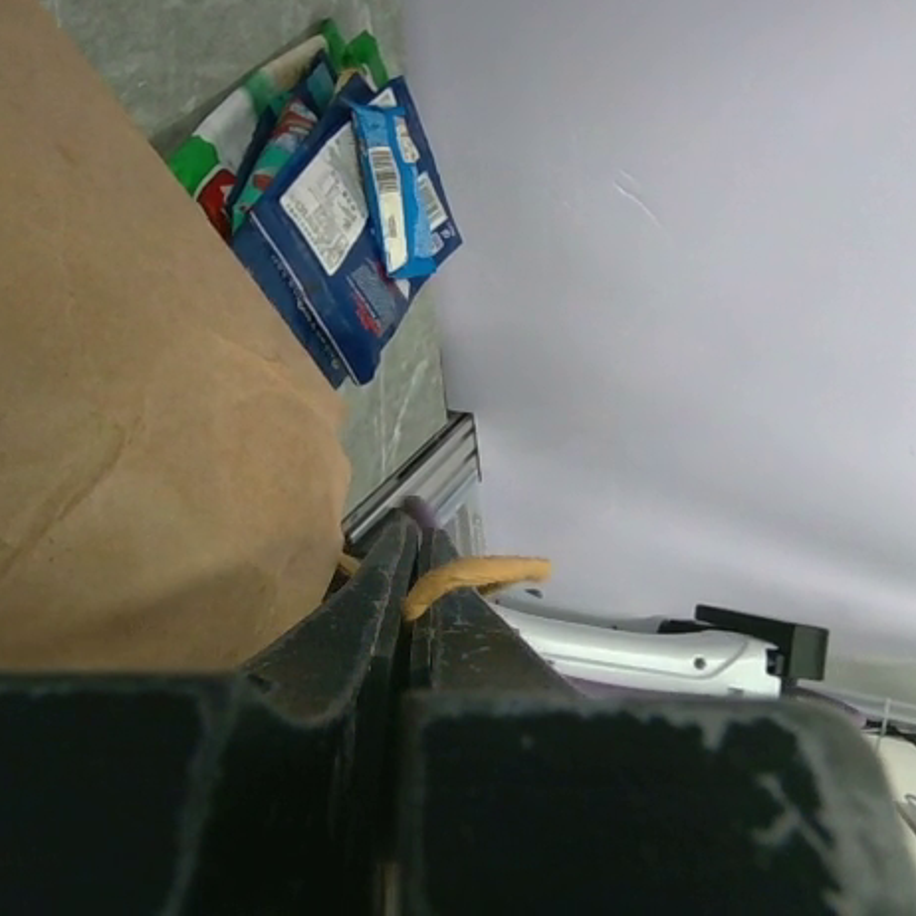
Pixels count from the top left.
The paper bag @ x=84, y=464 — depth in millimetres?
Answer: Approximately 125 millimeters.
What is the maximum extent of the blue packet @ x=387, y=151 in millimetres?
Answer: Approximately 116 millimeters.
